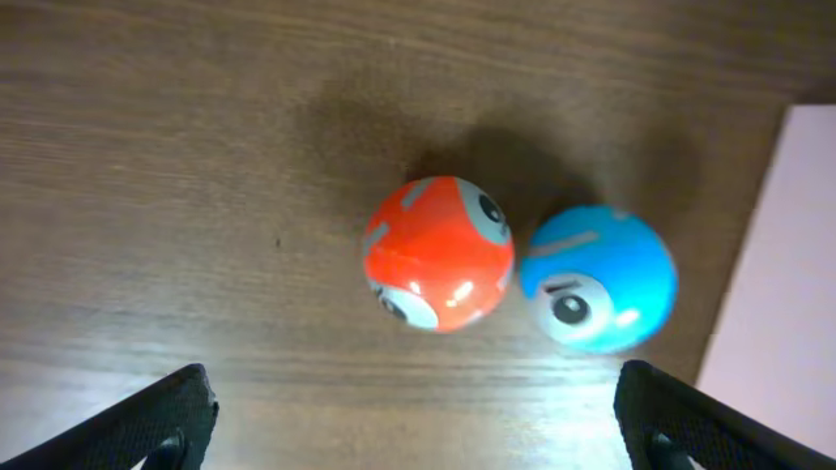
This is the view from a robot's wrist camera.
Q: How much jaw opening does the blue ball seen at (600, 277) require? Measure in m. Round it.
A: Somewhere near 0.05m.
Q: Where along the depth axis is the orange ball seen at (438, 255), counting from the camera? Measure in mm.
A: It's about 144mm away.
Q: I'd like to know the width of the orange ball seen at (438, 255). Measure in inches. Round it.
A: Around 2in, I'd say.
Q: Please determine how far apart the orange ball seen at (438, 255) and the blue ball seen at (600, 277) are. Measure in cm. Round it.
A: Roughly 6cm in a straight line.
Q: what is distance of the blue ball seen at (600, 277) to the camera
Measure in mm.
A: 150mm.
